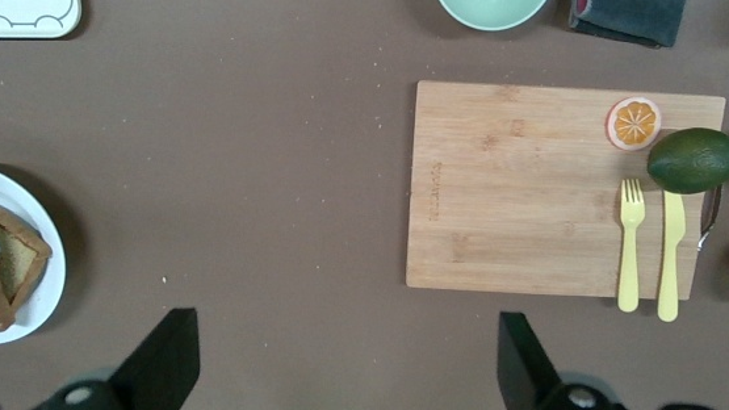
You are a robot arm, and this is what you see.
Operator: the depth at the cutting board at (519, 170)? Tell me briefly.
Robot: Estimated at 21.9 inches.
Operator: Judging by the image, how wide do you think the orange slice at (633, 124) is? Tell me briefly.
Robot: About 2.3 inches.
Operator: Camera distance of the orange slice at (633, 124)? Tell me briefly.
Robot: 21.2 inches from the camera.
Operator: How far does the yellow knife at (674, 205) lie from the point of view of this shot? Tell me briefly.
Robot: The yellow knife at (674, 205) sits about 21.8 inches away.
